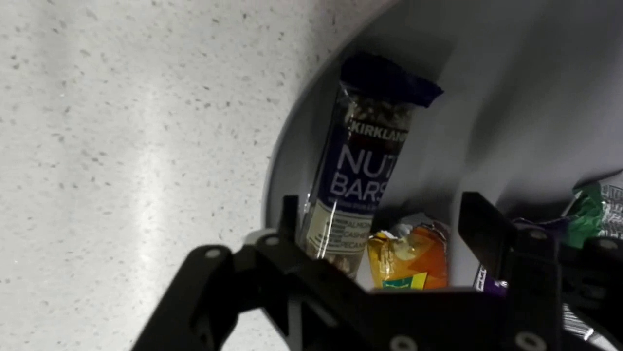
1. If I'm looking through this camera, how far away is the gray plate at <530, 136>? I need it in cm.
19.3 centimetres
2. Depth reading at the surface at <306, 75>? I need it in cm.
17.1 centimetres
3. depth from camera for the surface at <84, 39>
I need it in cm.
15.6 centimetres
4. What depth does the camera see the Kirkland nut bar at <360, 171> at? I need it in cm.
16.7 centimetres
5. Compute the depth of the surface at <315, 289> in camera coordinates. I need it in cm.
8.6 centimetres
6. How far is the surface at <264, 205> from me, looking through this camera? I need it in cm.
17.9 centimetres
